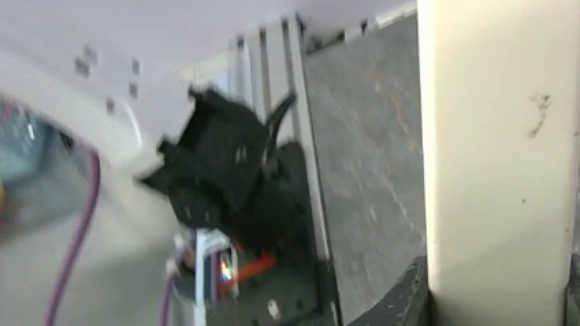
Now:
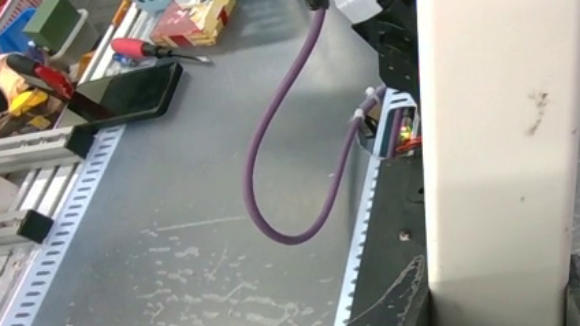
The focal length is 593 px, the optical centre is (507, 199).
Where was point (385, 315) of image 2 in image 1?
on the gripper
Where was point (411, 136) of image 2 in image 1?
[234, 275]
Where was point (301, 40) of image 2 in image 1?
[91, 210]
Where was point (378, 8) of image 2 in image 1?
[159, 161]
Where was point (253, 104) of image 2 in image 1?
[47, 291]
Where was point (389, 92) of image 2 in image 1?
[200, 236]
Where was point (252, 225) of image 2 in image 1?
out of view
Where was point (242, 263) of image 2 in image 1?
out of view
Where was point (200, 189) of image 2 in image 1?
out of view
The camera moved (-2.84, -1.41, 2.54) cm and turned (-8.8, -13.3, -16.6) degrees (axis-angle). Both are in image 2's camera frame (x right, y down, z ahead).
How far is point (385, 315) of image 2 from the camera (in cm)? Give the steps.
Same point in image 1: it moves with the camera, so can't triangulate
Depth by eye: about 10.2 cm
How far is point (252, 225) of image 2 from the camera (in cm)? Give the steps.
Same point in image 1: out of view, so can't triangulate
Depth by eye: about 54.0 cm
